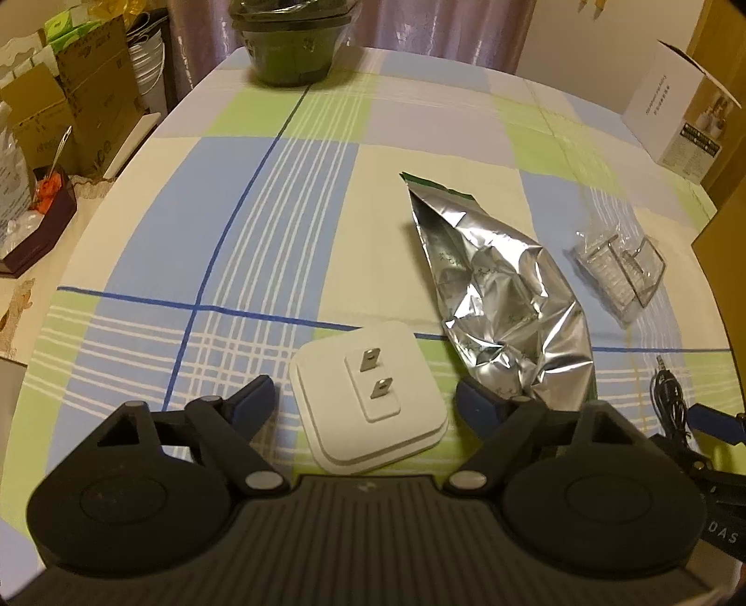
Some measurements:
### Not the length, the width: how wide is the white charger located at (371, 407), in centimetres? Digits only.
6.0

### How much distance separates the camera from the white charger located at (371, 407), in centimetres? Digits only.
13.6

